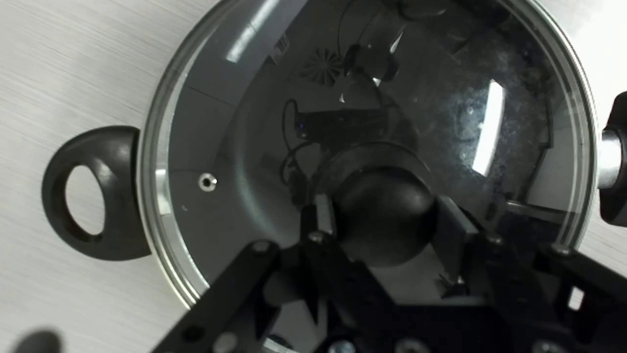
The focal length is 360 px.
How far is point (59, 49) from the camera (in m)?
0.293
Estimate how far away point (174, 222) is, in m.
0.217
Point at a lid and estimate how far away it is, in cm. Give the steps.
Position in the image: (314, 87)
Edges: (139, 162), (588, 94)
Size in pixels = sqrt((588 - 139)^2 + (162 - 94)^2) = 454 px
Actual size: about 25.5 cm
Distance from the camera = focal length * actual size / size in pixels = 360 * 25.5 / 454 = 20.2 cm
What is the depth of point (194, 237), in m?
0.219
